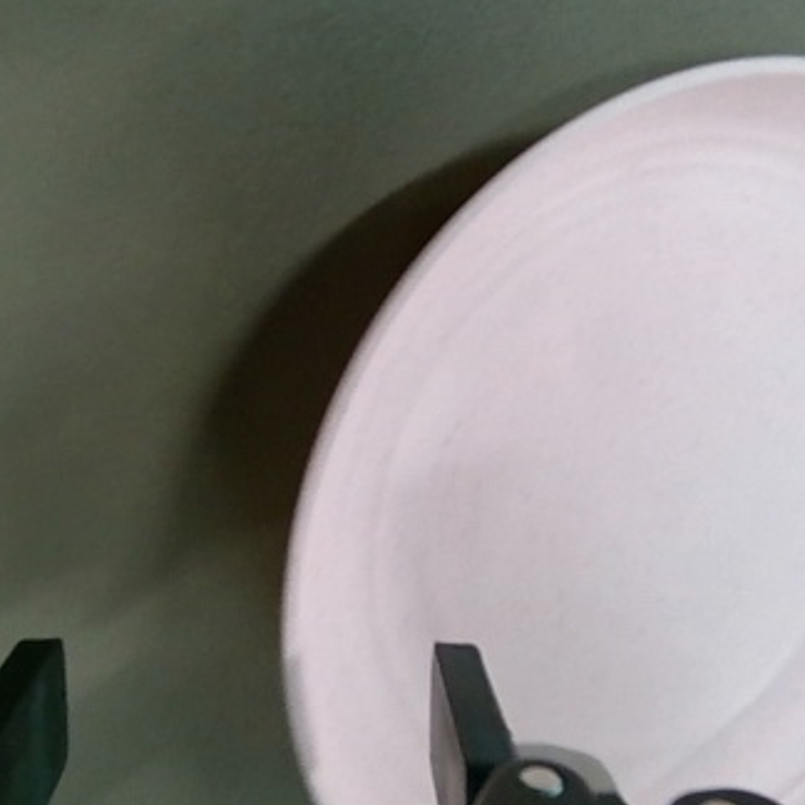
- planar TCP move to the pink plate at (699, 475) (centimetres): right by 10 and up by 3
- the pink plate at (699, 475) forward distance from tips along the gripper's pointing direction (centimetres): 6
